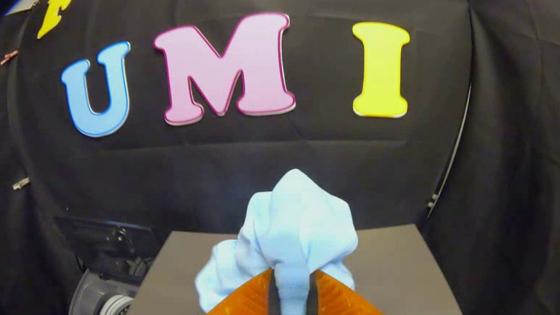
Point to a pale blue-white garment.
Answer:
[297,229]

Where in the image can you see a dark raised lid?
(104, 244)

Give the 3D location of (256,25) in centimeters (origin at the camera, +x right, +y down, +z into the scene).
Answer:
(-6.5, -38.6, 51.7)

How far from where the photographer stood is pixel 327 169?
0.684m

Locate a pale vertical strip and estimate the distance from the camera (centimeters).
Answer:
(460, 133), 62.2 centimeters

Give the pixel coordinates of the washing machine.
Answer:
(104, 309)

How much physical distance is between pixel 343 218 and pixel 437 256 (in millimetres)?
907

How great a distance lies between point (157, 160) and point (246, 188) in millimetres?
299

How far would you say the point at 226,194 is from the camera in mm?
717

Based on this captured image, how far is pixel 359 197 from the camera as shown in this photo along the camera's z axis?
0.731 metres

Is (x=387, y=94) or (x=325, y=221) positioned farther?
(x=387, y=94)

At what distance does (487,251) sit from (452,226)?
0.615 ft

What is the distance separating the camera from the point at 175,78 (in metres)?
0.569

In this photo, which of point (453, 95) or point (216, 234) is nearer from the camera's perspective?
point (216, 234)

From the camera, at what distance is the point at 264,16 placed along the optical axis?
1.662 ft

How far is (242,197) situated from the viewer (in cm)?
72.0

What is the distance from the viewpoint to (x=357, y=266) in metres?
0.259

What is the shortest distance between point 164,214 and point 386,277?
2.463 ft

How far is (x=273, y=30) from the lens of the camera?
0.523m

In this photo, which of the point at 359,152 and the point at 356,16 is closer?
the point at 356,16

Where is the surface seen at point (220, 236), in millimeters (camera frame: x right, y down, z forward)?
(-94, 139, 341)
